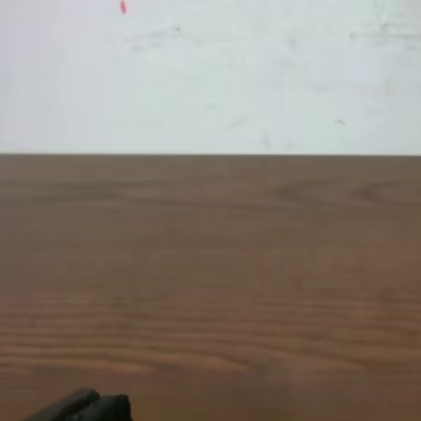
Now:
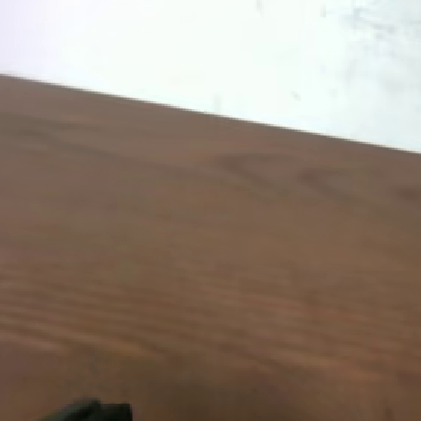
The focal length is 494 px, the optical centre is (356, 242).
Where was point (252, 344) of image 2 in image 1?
[332, 345]
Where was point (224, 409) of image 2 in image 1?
[313, 408]
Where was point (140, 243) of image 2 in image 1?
[210, 269]
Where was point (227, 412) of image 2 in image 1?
[317, 411]
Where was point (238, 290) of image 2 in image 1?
[310, 298]
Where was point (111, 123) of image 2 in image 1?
[172, 175]
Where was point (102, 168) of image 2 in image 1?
[168, 212]
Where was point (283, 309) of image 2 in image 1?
[359, 310]
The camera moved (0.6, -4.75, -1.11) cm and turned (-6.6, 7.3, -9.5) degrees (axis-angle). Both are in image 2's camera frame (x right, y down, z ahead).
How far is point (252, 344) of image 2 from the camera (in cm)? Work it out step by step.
Same point in image 1: (332, 345)
Lens distortion: small
Corrected for the turn = (332, 345) rotated by (6.6, -7.3, 9.5) degrees = (257, 278)
Disparity in y = 278 − 344 = -66 px
Pixels from centre = 278 − 242 = 36 px
Depth = (focal length × move down − pixels from centre × move ahead) / disparity = (494 × (-4.75) − 36 × (-1.11)) / (-66) = (-2346.5 − (-39.96)) / (-66) = -2306.54 / (-66) = 34.9 cm
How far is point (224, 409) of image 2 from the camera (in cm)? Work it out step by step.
Same point in image 1: (313, 408)
Lens distortion: small
Corrected for the turn = (313, 408) rotated by (6.6, -7.3, 9.5) degrees = (229, 336)
Disparity in y = 336 − 409 = -73 px
Pixels from centre = 336 − 242 = 94 px
Depth = (focal length × move down − pixels from centre × move ahead) / disparity = (494 × (-4.75) − 94 × (-1.11)) / (-73) = (-2346.5 − (-104.34)) / (-73) = -2242.16 / (-73) = 30.7 cm
